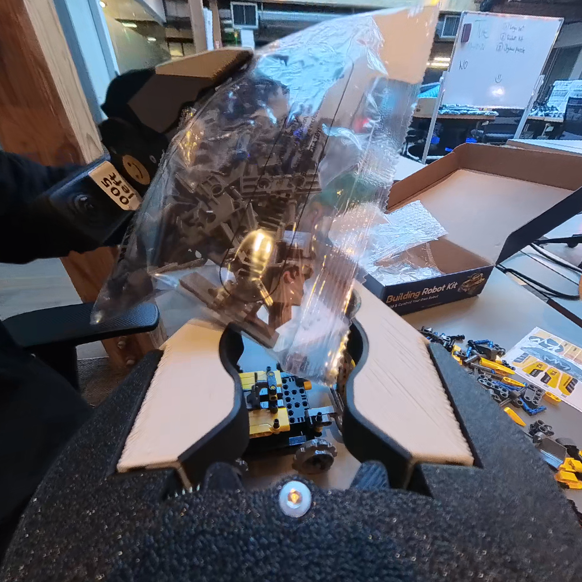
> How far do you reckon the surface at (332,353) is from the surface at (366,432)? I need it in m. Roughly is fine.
I'd say 0.03 m.
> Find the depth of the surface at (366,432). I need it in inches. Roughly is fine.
It's about 3 in away.
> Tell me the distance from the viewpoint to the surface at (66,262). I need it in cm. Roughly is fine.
Maybe 96 cm.
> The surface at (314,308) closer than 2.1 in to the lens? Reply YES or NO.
NO
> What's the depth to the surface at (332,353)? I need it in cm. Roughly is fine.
10 cm or so.
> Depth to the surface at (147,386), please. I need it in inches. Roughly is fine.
About 3 in from the camera.
